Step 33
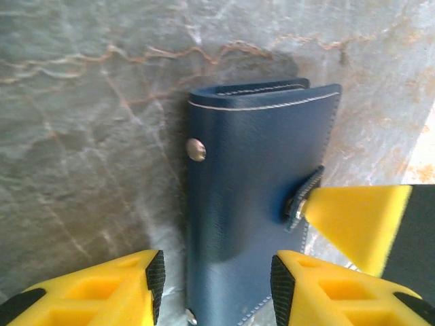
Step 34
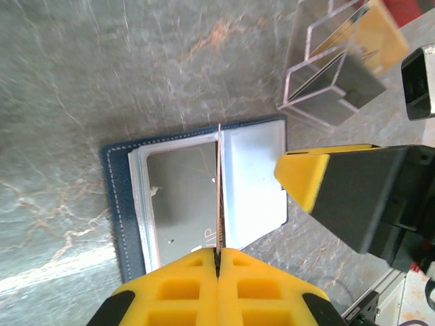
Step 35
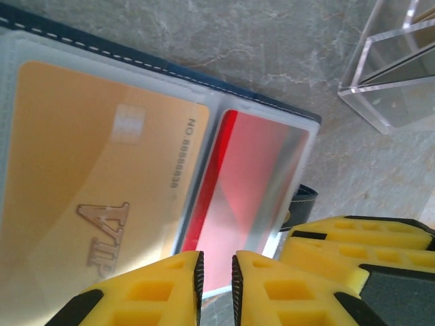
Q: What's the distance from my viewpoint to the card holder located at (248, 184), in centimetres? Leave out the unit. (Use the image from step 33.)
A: 9.1
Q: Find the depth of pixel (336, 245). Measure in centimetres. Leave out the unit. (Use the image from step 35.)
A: 11.4
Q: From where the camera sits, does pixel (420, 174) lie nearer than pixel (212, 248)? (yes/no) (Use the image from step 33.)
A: No
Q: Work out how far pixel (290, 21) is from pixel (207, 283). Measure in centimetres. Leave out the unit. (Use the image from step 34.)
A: 22.5
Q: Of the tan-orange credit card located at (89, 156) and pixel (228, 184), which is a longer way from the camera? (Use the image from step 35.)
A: pixel (228, 184)
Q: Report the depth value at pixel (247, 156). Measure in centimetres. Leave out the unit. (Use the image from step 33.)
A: 8.5
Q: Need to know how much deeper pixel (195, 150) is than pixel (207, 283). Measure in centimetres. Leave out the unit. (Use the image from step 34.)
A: 10.1
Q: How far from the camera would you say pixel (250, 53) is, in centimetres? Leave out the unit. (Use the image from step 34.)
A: 19.9
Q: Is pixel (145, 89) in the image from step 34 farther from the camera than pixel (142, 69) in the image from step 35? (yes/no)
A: Yes
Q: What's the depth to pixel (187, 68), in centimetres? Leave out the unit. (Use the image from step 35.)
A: 9.1
